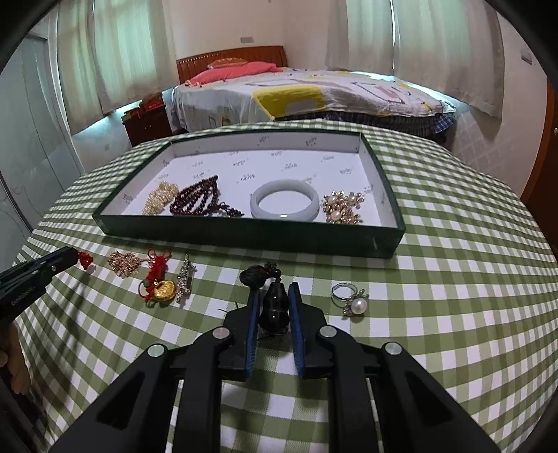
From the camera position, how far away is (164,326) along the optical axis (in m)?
0.14

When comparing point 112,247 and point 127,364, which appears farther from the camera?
point 112,247

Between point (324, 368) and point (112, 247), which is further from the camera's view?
point (112, 247)

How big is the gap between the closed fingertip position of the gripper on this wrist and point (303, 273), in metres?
0.04

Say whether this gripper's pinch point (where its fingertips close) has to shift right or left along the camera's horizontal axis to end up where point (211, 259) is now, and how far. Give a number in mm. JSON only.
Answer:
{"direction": "left", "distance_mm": 54}

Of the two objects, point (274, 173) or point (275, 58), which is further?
point (275, 58)

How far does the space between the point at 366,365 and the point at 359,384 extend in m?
0.01

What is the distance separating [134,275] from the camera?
0.567 ft

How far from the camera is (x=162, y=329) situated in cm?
13.5

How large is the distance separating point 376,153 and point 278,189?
19.0 centimetres

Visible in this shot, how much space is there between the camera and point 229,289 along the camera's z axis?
15.7 cm

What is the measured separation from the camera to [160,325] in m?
0.14

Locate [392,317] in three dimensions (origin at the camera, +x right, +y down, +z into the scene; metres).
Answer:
(0.085, 0.055, 0.126)

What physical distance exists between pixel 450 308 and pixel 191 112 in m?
1.52

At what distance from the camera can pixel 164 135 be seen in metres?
1.80

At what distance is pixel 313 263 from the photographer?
166 millimetres

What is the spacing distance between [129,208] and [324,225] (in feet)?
0.87

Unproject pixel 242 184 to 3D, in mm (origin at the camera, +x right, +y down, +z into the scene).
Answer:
(-37, -67, 255)

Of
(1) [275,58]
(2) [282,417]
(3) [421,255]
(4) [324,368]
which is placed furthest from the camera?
(1) [275,58]

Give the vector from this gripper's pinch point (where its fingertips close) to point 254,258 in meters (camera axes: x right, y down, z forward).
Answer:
(-0.017, -0.021, 0.046)

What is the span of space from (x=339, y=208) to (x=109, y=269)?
0.805 ft

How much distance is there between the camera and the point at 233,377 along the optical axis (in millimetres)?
62

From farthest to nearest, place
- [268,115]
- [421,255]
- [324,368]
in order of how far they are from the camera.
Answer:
[268,115] > [421,255] > [324,368]

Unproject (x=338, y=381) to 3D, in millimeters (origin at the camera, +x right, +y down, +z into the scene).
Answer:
(20, 42, 51)

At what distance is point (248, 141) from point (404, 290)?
300 millimetres

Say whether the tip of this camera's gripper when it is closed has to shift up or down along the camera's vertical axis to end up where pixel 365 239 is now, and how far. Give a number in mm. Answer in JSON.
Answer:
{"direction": "up", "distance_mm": 36}

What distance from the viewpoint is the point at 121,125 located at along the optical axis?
5.601 feet
